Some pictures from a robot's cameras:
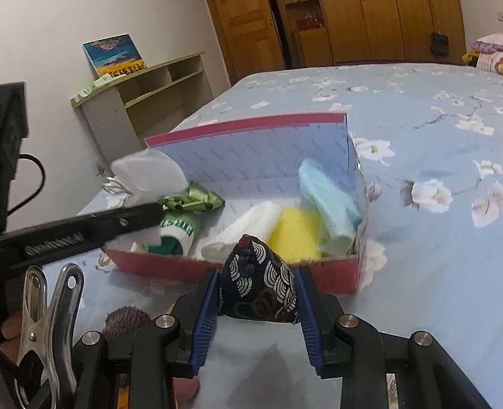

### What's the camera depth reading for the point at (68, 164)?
Roughly 1.24 meters from the viewpoint.

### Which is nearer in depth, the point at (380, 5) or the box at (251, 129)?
It's the box at (251, 129).

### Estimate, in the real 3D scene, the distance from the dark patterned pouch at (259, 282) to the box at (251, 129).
That's roughly 0.23 meters.

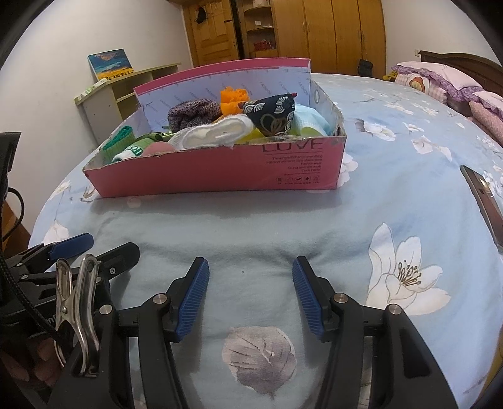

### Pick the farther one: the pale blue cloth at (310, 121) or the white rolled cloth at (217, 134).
The pale blue cloth is farther.

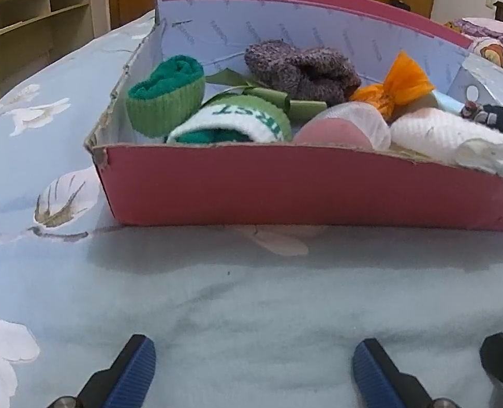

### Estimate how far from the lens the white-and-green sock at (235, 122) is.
0.14 meters, roughly.

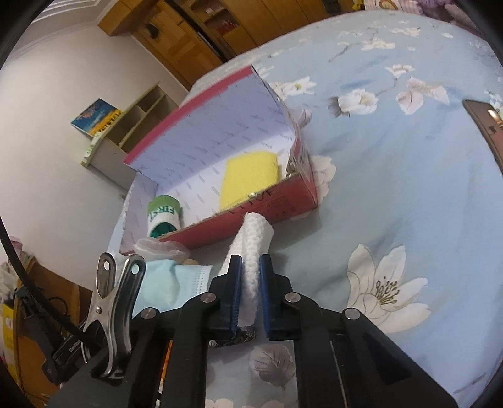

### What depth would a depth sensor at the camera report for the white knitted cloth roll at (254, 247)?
Looks like 0.13 meters.

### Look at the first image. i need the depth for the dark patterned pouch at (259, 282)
Its depth is about 0.10 meters.

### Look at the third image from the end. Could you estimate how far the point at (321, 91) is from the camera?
Looks like 0.19 meters.

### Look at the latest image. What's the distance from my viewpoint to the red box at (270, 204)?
0.16 meters from the camera.

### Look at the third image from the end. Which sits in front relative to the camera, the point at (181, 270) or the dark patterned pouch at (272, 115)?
Going with the point at (181, 270).

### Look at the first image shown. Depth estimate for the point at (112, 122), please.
Roughly 1.28 meters from the viewpoint.

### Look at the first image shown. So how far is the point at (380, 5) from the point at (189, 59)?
~2.02 meters

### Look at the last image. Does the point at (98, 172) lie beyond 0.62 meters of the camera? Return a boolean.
True

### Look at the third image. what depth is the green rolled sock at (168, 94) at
Around 0.14 meters.

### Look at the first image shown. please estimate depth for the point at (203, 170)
0.36 meters from the camera.

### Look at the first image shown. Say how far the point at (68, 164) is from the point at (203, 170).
Straight line: 1.38 meters.

